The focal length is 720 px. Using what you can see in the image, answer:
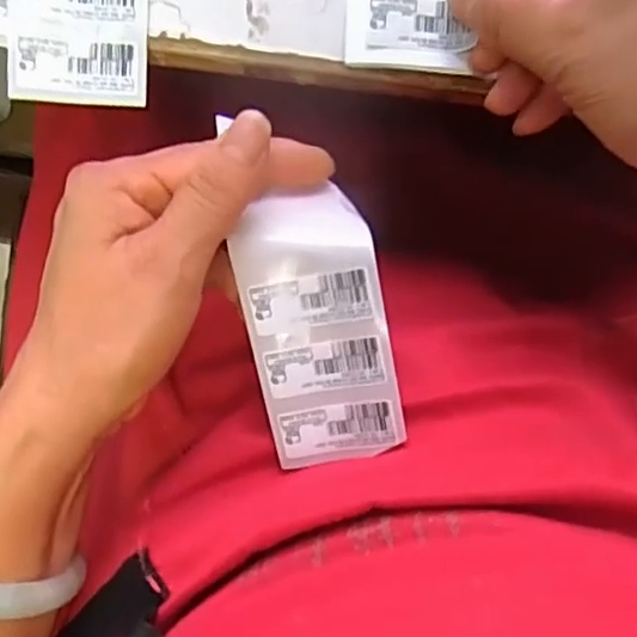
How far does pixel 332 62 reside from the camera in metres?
0.29

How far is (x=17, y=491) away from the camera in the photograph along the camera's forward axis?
0.780 ft

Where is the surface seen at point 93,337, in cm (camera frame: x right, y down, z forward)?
(-7.1, 0.6, 23.3)

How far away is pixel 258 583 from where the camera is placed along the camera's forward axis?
24.7 cm

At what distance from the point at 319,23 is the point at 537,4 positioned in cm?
8.8

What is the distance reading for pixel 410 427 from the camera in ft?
0.91

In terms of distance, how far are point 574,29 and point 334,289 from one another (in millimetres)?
116

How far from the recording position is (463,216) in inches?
16.51

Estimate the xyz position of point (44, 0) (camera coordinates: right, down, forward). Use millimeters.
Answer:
(-102, -119, 281)

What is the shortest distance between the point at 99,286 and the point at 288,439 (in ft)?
0.31

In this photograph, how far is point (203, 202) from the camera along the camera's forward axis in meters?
0.24

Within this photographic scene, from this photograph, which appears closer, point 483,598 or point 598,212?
point 483,598

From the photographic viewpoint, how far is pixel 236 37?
287 millimetres

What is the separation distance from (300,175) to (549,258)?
0.18 m

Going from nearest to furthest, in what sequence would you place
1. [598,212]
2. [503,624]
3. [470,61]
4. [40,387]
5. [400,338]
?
1. [503,624]
2. [40,387]
3. [470,61]
4. [400,338]
5. [598,212]

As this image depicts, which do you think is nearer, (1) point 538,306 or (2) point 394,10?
(2) point 394,10

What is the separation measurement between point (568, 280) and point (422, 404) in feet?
0.49

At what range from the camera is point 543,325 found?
324mm

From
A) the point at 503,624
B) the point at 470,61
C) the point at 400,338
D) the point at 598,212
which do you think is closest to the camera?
the point at 503,624

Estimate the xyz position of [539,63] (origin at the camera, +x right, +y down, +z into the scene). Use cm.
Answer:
(7.3, -8.3, 23.7)

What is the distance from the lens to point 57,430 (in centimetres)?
23.7

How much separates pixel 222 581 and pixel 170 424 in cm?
9.0

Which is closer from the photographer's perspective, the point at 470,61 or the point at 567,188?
the point at 470,61
